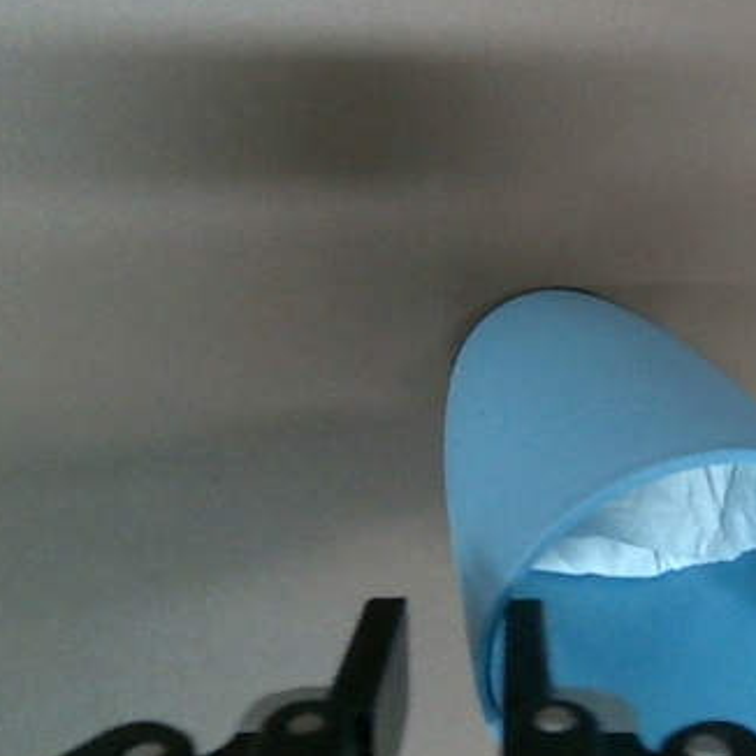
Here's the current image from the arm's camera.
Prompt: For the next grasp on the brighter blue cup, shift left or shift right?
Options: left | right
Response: right

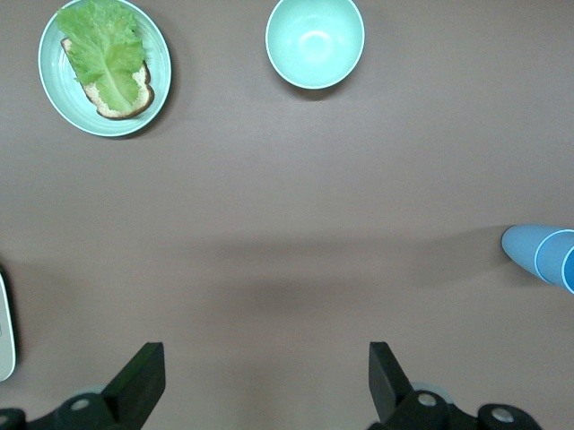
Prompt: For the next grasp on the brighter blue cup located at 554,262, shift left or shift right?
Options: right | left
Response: right

